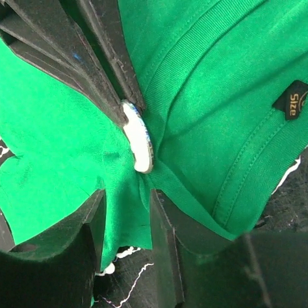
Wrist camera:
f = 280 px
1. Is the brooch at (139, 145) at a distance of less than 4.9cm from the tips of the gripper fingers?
Yep.
